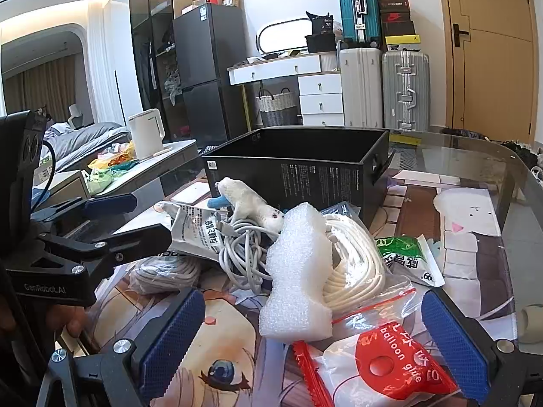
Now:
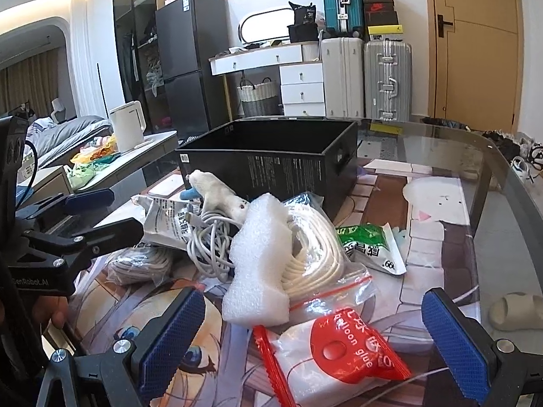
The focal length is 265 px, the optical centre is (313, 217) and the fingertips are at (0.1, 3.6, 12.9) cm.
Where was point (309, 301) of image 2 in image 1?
[351, 315]
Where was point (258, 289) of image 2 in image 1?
[302, 303]
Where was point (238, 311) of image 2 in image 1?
[279, 326]
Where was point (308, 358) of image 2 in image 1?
[354, 375]
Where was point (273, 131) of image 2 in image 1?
[305, 139]
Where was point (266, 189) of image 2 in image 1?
[301, 199]
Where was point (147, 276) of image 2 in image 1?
[173, 286]
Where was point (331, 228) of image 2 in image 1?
[370, 239]
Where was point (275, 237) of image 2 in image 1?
[317, 248]
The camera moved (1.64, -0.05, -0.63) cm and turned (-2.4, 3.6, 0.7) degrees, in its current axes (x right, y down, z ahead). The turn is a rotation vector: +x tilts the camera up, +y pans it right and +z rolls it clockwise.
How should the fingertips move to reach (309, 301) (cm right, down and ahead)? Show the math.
Match in image 1: (351, 315)
Lens distortion: too large to triangulate
Depth by eye ≈ 15.7 cm
Right of the camera ≈ -0.3 cm
Down from the camera ≈ 5.2 cm
Offset = (right, down, depth) - fingertips = (-0.3, 5.2, 15.7) - (0.1, 3.6, 12.9) = (-0.4, 1.6, 2.8) cm
Is that point where the fingertips would close? no
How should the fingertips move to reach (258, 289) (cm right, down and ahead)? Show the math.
Match in image 1: (302, 303)
Lens distortion: too large to triangulate
Depth by eye ≈ 13.9 cm
Right of the camera ≈ -3.1 cm
Down from the camera ≈ 4.0 cm
Offset = (right, down, depth) - fingertips = (-3.1, 4.0, 13.9) - (0.1, 3.6, 12.9) = (-3.2, 0.4, 1.0) cm
Is that point where the fingertips would close? maybe
